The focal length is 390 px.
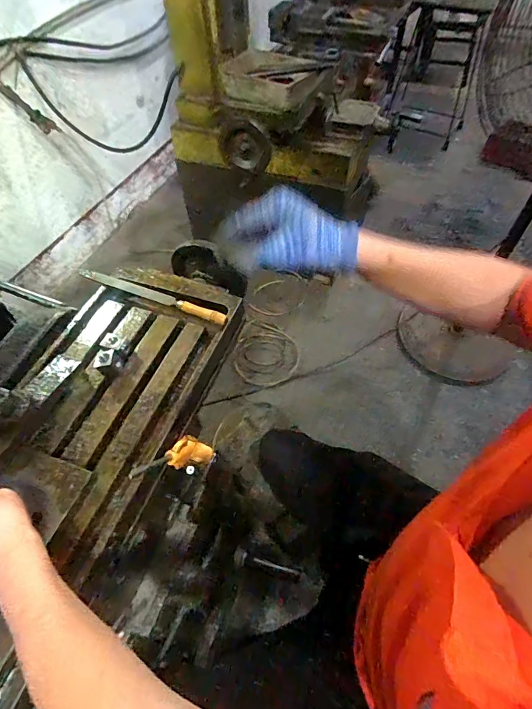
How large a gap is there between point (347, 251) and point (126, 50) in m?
2.181

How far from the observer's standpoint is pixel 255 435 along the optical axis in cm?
126.7

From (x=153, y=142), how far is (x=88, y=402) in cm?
217.0

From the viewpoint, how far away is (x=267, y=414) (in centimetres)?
147.1

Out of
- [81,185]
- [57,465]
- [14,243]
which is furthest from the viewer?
[81,185]

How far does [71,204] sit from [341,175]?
4.141ft

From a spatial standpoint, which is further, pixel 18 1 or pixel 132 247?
pixel 132 247

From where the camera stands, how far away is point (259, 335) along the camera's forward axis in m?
1.622

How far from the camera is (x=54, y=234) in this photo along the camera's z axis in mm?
1836

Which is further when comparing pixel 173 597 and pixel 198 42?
pixel 198 42

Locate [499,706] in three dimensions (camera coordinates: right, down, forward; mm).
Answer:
(85, 129, 143)

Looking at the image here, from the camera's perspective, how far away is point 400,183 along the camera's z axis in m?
1.861

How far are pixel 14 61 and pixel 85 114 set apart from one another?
461mm

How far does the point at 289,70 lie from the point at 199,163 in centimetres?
67.1

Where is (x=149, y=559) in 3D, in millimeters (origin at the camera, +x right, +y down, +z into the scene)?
(-172, 302, 576)

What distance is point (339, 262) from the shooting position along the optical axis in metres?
0.376

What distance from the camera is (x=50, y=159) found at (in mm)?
1653

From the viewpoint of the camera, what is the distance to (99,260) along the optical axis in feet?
6.811

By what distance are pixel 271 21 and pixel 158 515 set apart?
57.25 inches

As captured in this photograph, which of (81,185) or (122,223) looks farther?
(122,223)

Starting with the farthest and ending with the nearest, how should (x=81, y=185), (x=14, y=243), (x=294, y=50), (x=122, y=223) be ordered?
(x=122, y=223) → (x=81, y=185) → (x=14, y=243) → (x=294, y=50)

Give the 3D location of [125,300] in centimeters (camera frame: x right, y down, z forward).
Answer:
(-23.9, -9.3, 66.7)

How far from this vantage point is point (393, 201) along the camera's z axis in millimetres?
1918
